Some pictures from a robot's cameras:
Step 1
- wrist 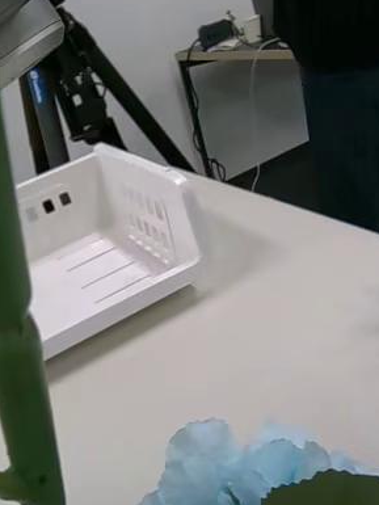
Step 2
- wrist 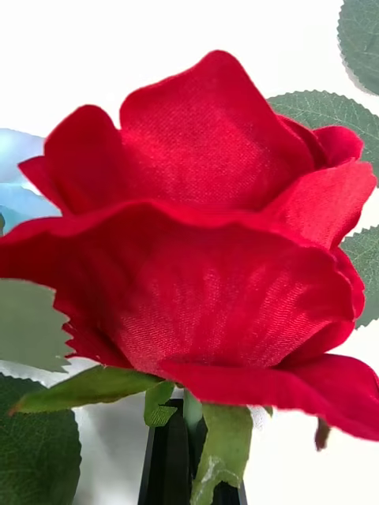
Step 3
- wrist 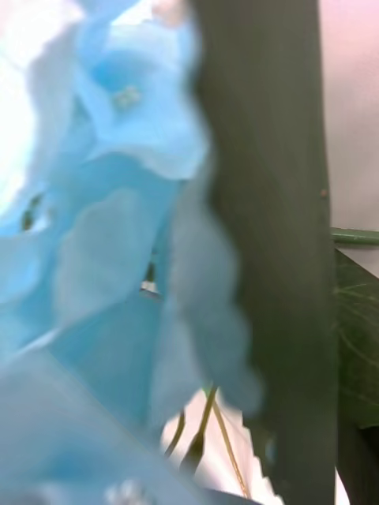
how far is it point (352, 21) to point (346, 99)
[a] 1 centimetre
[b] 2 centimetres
b
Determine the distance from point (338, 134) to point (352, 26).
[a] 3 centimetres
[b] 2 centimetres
a
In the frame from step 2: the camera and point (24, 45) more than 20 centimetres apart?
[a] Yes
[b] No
b
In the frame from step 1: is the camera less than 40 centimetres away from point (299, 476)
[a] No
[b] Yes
b
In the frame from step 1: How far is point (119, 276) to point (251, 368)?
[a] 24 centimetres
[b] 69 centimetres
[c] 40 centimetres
a
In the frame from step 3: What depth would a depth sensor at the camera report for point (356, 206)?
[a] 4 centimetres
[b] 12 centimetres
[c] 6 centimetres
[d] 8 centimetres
b
